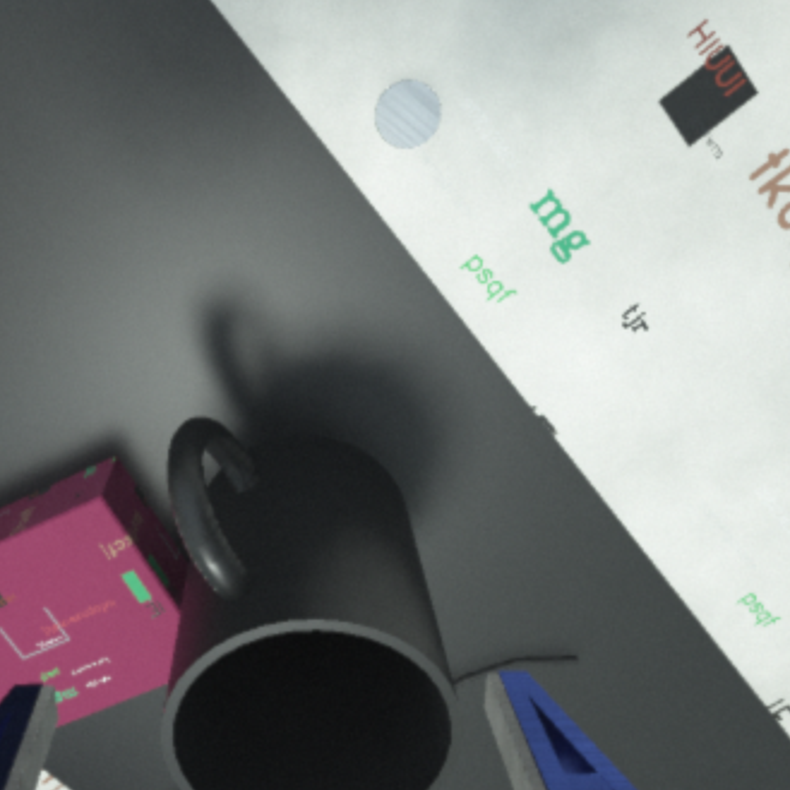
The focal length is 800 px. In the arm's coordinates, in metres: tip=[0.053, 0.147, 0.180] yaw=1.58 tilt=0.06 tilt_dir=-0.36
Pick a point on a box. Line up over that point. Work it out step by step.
Box: at (32, 603)
Going straight down, the gripper lands at: (276, 353)
Offset right in the image ≈ -0.084 m
Offset up in the image ≈ -0.080 m
Image right, in the arm's axes = (cos(yaw), sin(yaw)) = (cos(1.58), sin(1.58)) = (-0.009, 1.000)
Image up, in the arm's axes = (-sin(yaw), cos(yaw)) = (-1.000, -0.009)
Move = offset right × image right + offset up × image up = -0.084 × (-0.009, 1.000) + (-0.080) × (-1.000, -0.009) = (0.081, -0.083) m
Target = tip + move = (0.053, 0.147) + (0.081, -0.083) = (0.134, 0.064) m
Length of the move = √(0.081² + (-0.083)²) = 0.116 m
Lined up before the move (within 0.02 m)? 0.116 ≥ 0.02, so no
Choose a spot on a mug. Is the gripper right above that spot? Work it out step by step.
Mug: at (306, 695)
Going straight down, the gripper lands at: (276, 353)
Offset right in the image ≈ 0.010 m
Offset up in the image ≈ -0.106 m
Image right, in the arm's axes = (cos(yaw), sin(yaw)) = (cos(1.58), sin(1.58)) = (-0.009, 1.000)
Image up, in the arm's axes = (-sin(yaw), cos(yaw)) = (-1.000, -0.009)
Move = offset right × image right + offset up × image up = 0.010 × (-0.009, 1.000) + (-0.106) × (-1.000, -0.009) = (0.106, 0.011) m
Target = tip + move = (0.053, 0.147) + (0.106, 0.011) = (0.159, 0.158) m
Length of the move = √(0.106² + 0.011²) = 0.107 m
Lined up (within 0.02 m)? 0.107 ≥ 0.02, so no
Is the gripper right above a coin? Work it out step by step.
Coin: at (407, 114)
Going straight down, the gripper lands at: (276, 353)
Offset right in the image ≈ 0.040 m
Offset up in the image ≈ 0.078 m
Image right, in the arm's axes = (cos(yaw), sin(yaw)) = (cos(1.58), sin(1.58)) = (-0.009, 1.000)
Image up, in the arm's axes = (-sin(yaw), cos(yaw)) = (-1.000, -0.009)
Move = offset right × image right + offset up × image up = 0.040 × (-0.009, 1.000) + 0.078 × (-1.000, -0.009) = (-0.078, 0.039) m
Target = tip + move = (0.053, 0.147) + (-0.078, 0.039) = (-0.025, 0.186) m
Length of the move = √((-0.078)² + 0.039²) = 0.087 m
Lined up (within 0.02 m)? 0.087 ≥ 0.02, so no
